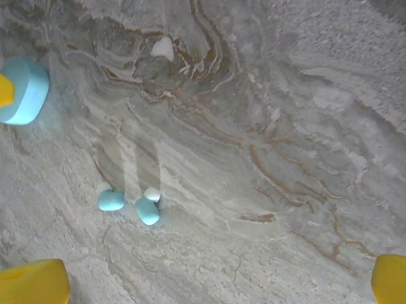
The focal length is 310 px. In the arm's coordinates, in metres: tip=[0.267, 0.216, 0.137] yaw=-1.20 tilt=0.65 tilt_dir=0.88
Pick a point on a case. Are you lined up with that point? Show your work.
Case: at (25, 92)
Going straight down, the gripper lands at: (282, 227)
Error right in the picture: about -0.206 m
Error up in the picture: about 0.110 m
Picture right, in the arm's axes = (cos(yaw), sin(yaw)) = (cos(-1.20), sin(-1.20)) = (0.362, -0.932)
Picture up, in the arm's axes = (-sin(yaw), cos(yaw)) = (0.932, 0.362)
Move = error right * picture right + error up * picture up = -0.206 * (0.362, -0.932) + 0.110 * (0.932, 0.362) = (0.028, 0.232) m
New position = tip + move = (0.267, 0.216) + (0.028, 0.232) = (0.295, 0.448) m
Distance to move = sqrt(0.028^2 + 0.232^2) = 0.234 m
Lined up (within 0.02 m)? 0.234 >= 0.02, so no
